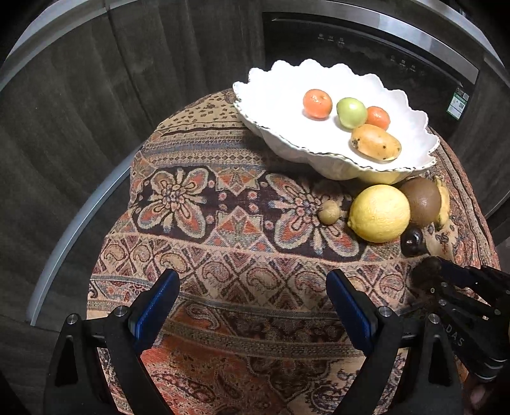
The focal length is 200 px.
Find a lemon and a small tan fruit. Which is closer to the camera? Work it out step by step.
Lemon: at (378, 212), depth ≈ 13.8 cm
Small tan fruit: at (329, 211), depth ≈ 17.0 cm
Comparison: 13.8 < 17.0
Answer: lemon
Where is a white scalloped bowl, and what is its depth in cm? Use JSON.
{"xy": [273, 95], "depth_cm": 26.0}
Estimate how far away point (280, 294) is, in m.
0.15
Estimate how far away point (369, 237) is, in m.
0.15
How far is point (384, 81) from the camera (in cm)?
32.1
